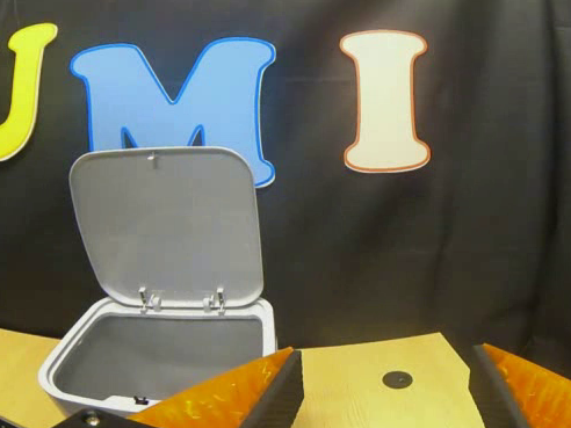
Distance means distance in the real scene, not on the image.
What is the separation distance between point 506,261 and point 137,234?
2.415 feet

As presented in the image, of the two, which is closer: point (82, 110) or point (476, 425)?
point (476, 425)

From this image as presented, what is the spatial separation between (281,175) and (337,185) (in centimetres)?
10.5

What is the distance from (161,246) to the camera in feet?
1.305

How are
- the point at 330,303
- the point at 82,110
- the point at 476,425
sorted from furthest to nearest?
1. the point at 330,303
2. the point at 82,110
3. the point at 476,425

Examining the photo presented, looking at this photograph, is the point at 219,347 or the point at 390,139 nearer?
the point at 219,347

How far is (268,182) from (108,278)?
0.352m

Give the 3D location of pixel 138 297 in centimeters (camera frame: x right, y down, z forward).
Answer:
(-18.4, 11.3, 42.0)

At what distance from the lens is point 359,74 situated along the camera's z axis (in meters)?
0.626

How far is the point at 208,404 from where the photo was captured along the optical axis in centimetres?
10.8

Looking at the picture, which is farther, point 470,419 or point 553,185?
point 553,185

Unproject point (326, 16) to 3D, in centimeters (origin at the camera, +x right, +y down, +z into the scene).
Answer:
(5.3, -40.4, 58.9)

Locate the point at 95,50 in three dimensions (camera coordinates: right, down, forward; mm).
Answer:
(-376, -319, 560)

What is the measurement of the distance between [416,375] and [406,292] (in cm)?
21.3

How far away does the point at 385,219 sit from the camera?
711 mm

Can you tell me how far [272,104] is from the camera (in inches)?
24.76

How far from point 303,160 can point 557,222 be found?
1.862 ft

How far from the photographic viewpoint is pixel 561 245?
636 mm

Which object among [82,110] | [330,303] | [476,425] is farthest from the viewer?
[330,303]

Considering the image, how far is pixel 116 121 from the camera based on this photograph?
598 millimetres

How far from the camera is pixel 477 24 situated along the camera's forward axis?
23.81 inches

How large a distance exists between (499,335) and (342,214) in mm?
542

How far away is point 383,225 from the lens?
0.713 m
